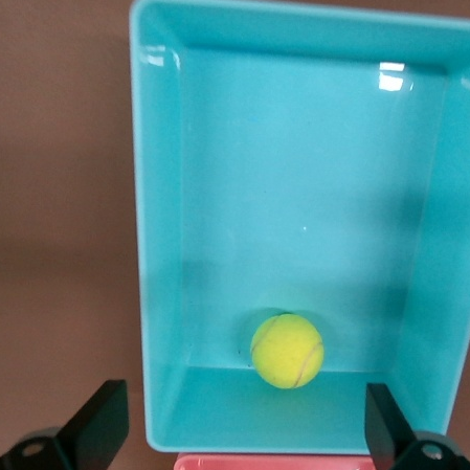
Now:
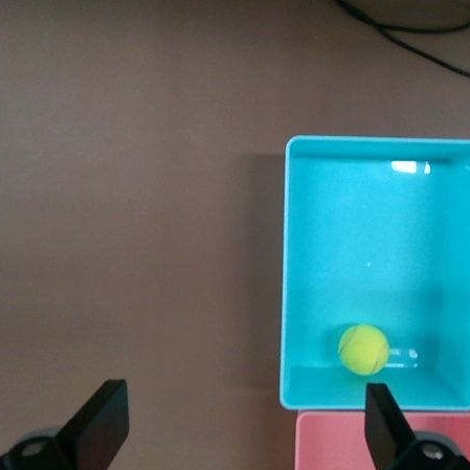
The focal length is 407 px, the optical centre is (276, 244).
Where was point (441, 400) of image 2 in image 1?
hidden
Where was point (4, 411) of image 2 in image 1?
out of view
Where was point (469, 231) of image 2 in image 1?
[465, 188]
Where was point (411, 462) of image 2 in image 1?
on the gripper
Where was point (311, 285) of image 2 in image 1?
[213, 254]
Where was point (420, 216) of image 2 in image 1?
[389, 154]
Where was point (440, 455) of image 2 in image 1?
on the gripper
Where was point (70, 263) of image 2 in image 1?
out of view
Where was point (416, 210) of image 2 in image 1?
[383, 145]
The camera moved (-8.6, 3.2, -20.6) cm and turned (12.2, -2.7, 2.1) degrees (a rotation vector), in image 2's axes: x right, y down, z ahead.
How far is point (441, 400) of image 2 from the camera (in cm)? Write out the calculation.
Match in image 1: hidden, so can't triangulate
Depth by eye ≈ 50.0 cm
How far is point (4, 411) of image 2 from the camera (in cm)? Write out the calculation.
Match in image 1: out of view, so can't triangulate
Depth by eye ≈ 58.0 cm
